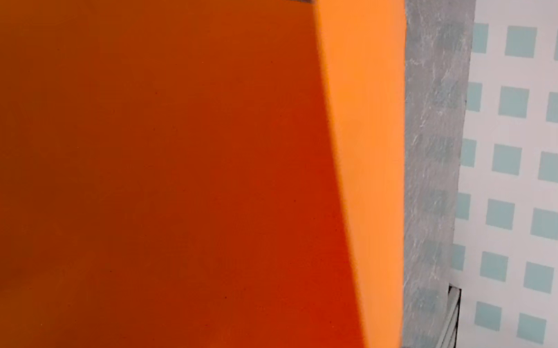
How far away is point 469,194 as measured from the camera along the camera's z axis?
0.49 metres

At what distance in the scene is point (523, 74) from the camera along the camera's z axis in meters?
0.43

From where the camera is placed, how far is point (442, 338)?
464 millimetres

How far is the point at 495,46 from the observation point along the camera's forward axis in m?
0.44

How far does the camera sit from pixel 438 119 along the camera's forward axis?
0.31 metres

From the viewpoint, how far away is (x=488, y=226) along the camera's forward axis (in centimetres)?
49.1

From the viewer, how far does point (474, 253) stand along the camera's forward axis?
50.7 cm
